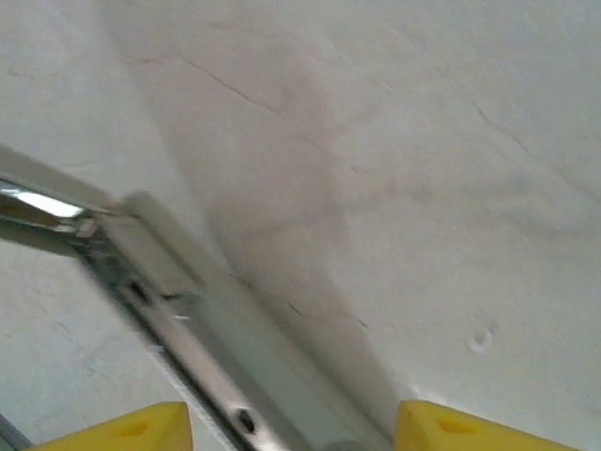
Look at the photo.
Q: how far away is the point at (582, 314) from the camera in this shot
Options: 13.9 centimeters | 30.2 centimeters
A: 13.9 centimeters
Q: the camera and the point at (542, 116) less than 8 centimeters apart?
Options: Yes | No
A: No
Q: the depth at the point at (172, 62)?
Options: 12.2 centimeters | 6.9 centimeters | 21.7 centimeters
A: 21.7 centimeters
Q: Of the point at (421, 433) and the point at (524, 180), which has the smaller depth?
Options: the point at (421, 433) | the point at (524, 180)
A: the point at (421, 433)
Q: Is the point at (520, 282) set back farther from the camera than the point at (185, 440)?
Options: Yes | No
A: Yes
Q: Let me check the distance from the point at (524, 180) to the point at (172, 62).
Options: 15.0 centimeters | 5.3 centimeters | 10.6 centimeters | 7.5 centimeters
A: 15.0 centimeters
